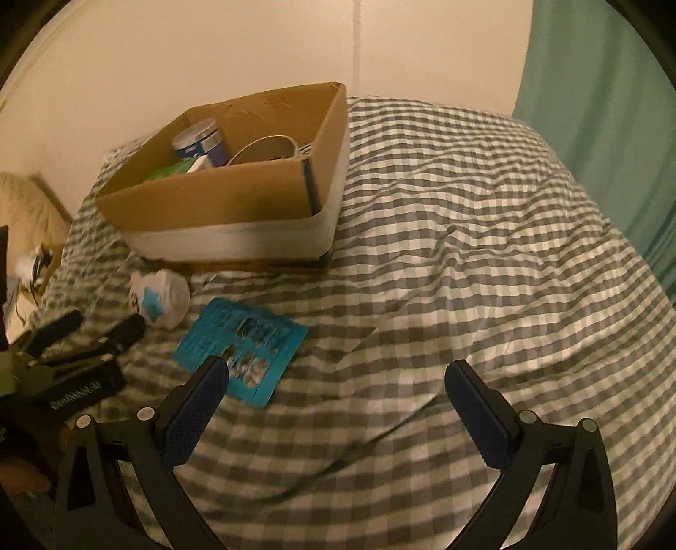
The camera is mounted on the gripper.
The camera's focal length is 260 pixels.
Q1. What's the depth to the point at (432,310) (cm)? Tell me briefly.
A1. Approximately 17.3 centimeters.

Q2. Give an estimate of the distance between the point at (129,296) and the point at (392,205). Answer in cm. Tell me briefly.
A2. Best guess: 25.5 centimeters.

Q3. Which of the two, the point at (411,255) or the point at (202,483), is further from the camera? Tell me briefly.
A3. The point at (411,255) is the more distant one.

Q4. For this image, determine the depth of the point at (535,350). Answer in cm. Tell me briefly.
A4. Somewhere near 15.3 centimeters.

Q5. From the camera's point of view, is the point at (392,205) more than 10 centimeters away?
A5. yes

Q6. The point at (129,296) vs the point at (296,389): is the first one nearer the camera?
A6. no

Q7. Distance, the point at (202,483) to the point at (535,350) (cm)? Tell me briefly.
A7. Close to 24.0 centimeters.

